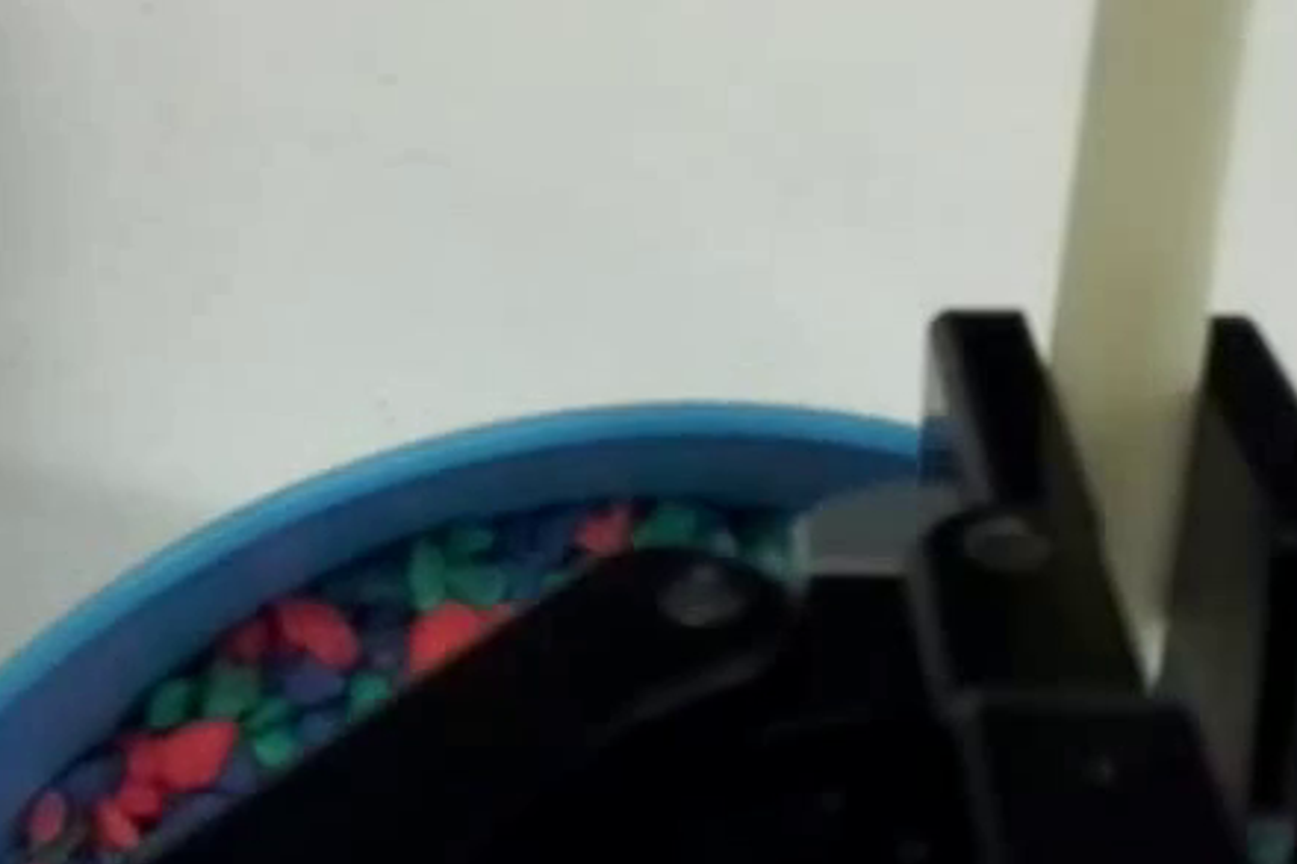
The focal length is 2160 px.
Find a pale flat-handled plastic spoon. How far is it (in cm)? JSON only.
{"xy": [1171, 13], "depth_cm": 14.1}
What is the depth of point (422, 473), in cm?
18.4
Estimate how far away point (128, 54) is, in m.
0.240
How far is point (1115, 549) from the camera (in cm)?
15.8
